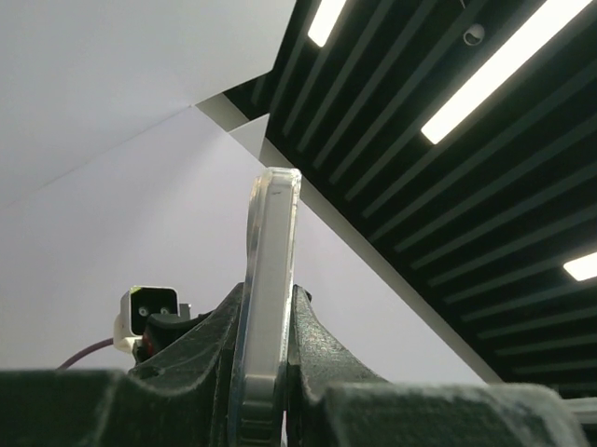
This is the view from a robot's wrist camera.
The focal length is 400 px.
Compute the depth of point 442,49 in camera coordinates.
Answer: about 7.1 feet
Determine whether point 15,270 is located at a distance greater than 5.2 feet from the camera. Reply YES or NO.
Answer: NO
Point 496,353 and point 382,94: distance?
Answer: about 6.4 feet
Out of point 567,291 and point 395,237, which one is the farther away?
Answer: point 395,237
Now find how far point 567,291 is from point 395,237.
Answer: about 3.5 feet
Please compare point 382,94 and point 476,26 and say which is nearer to the camera.
Answer: point 476,26
Please report the distance between the lens and point 496,353.
Answer: about 9.3 feet
